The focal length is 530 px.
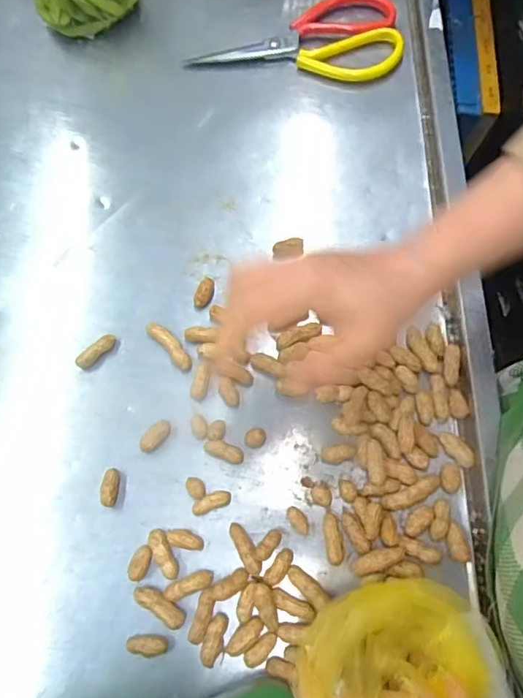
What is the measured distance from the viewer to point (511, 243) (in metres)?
0.295

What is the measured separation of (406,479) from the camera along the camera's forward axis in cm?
41.2

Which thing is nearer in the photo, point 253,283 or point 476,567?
point 253,283

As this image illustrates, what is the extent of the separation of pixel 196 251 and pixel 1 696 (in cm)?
39.5

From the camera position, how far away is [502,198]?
0.294 m

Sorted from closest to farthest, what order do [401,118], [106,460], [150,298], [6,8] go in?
1. [106,460]
2. [150,298]
3. [401,118]
4. [6,8]

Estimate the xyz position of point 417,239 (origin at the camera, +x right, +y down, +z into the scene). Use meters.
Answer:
(0.091, -0.063, 0.312)

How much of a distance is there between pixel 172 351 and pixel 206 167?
8.00 inches

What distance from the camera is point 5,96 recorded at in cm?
58.4

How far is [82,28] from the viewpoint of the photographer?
59.0 centimetres

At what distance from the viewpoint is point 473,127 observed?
855 millimetres

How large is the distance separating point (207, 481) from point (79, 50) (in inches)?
19.56

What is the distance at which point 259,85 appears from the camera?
1.887 ft

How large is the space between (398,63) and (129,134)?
0.951 feet

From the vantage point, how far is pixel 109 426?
0.452 m

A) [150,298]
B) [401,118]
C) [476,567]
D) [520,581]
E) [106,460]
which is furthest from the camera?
[401,118]

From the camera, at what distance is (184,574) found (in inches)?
15.93

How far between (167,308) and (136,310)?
0.028 meters

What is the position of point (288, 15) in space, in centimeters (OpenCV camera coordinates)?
(3.0, -37.3, 61.2)

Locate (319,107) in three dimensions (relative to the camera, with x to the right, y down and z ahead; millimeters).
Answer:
(60, -249, 560)

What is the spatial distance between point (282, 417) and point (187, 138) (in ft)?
1.018

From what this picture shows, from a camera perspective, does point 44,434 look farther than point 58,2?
No

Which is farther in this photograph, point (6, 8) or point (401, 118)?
point (6, 8)
